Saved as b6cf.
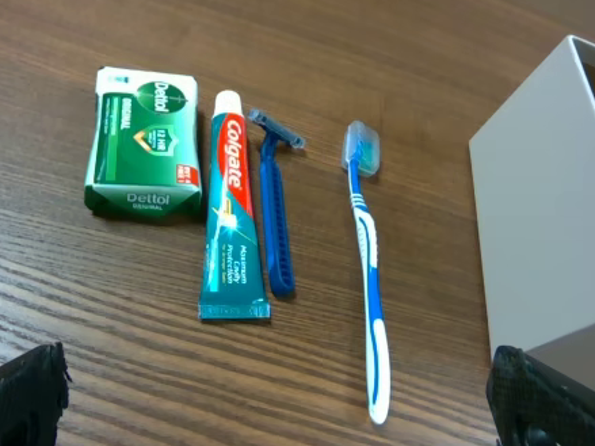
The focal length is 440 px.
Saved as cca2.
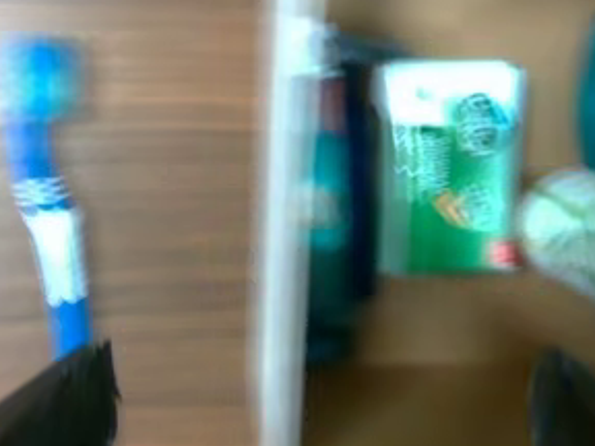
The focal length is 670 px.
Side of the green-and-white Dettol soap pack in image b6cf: left.
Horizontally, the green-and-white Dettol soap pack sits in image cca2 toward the right.
